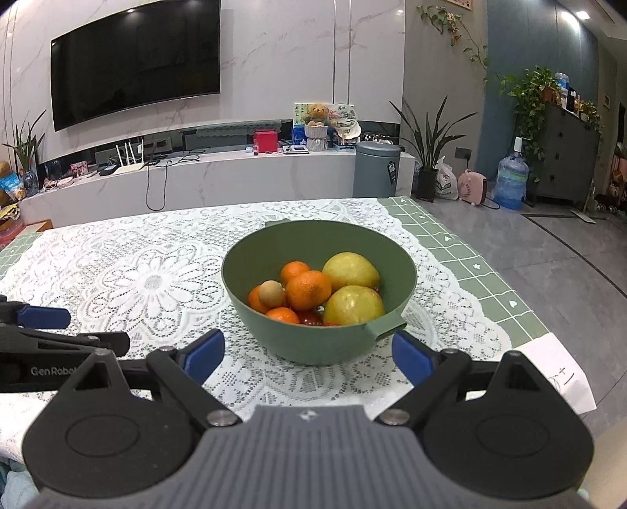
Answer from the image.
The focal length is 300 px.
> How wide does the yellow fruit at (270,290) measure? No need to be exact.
26 mm.
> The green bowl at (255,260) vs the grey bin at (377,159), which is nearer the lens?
The green bowl.
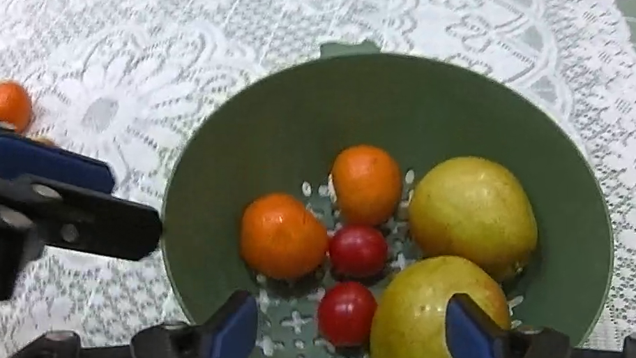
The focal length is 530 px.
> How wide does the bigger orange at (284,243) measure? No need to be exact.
46 mm.
